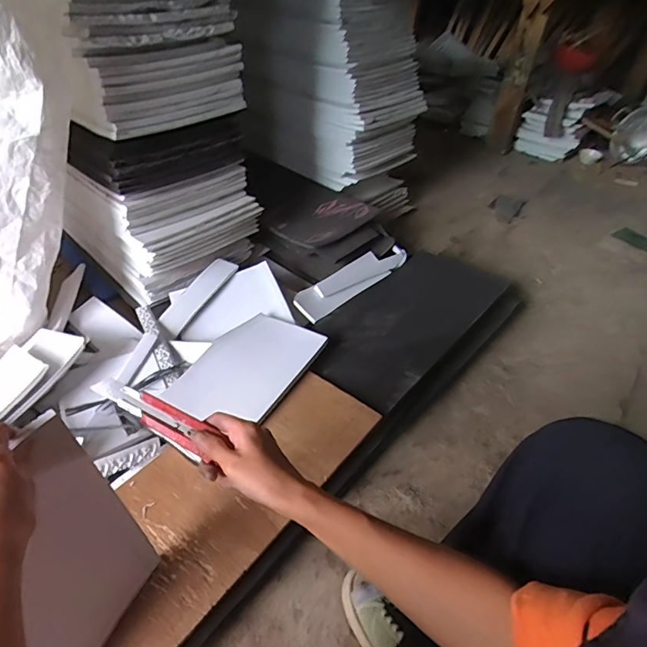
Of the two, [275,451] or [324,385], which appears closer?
[275,451]

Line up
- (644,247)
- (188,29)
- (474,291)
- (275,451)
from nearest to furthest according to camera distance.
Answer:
(275,451) → (188,29) → (474,291) → (644,247)

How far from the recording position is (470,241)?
1.381 meters

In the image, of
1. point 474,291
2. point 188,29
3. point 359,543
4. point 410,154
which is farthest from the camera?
point 410,154

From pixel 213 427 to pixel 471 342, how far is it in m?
0.734

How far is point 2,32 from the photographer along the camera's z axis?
1.910 ft

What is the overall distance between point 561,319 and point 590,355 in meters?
0.108

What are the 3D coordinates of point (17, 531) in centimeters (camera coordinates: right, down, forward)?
(-20.8, 14.1, 30.6)

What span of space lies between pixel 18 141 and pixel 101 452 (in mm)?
482

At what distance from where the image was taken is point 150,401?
1.437 feet

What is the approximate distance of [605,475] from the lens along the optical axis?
373 millimetres

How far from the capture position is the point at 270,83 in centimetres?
131.8

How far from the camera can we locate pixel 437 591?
0.352 metres

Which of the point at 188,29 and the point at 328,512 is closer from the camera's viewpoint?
the point at 328,512

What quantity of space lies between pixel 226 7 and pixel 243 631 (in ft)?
3.309

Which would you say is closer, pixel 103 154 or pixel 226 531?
pixel 226 531

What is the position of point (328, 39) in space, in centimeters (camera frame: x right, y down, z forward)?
(1.1, -67.8, 107.8)

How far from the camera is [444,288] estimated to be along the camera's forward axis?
1.073 metres

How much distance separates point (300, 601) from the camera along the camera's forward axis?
635mm

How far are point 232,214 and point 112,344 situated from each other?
14.89 inches

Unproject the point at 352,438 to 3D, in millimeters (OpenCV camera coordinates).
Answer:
(48, 187, 731)

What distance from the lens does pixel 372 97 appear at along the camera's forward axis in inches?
44.00

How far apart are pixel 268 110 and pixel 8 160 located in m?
0.844
